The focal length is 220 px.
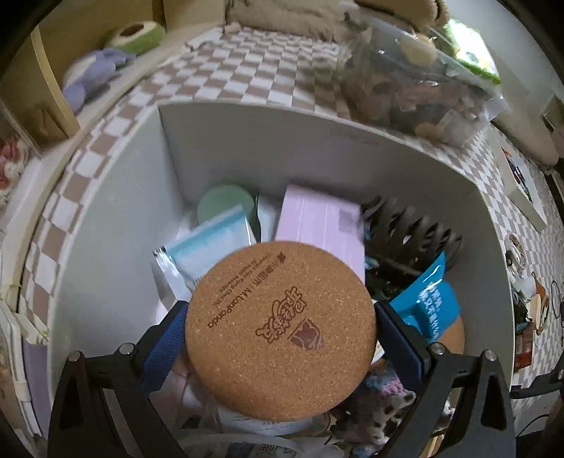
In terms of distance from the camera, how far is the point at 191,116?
4.32 inches

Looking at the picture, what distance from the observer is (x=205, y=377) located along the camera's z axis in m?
0.075

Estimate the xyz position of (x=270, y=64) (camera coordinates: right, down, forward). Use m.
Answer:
(-0.021, -0.381, 0.349)

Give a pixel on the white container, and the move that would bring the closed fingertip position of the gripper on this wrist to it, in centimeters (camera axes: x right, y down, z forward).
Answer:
[116, 247], offset (-8.5, -3.2, -4.1)

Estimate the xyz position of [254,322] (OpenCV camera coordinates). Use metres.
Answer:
(-0.012, 0.037, 0.093)

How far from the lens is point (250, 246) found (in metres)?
0.124

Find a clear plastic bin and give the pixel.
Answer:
(416, 81)

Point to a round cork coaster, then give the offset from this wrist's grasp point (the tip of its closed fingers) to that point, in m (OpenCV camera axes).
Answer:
(280, 328), offset (0.001, 0.004, -0.039)

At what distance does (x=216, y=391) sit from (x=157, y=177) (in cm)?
13.0

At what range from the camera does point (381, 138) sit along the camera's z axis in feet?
0.386

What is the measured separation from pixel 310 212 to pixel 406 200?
0.090 m

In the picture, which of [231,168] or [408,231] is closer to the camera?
[408,231]

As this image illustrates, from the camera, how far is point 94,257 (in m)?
0.070

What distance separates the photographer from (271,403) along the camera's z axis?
0.222 ft

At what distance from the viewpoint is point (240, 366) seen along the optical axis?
3.06 inches

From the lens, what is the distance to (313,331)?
91 millimetres

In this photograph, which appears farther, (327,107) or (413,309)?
(327,107)

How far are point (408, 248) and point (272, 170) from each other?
0.367 ft

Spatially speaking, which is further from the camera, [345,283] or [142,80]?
[142,80]

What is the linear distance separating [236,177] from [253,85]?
0.884 feet

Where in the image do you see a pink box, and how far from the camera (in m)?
(321, 226), 0.147 m
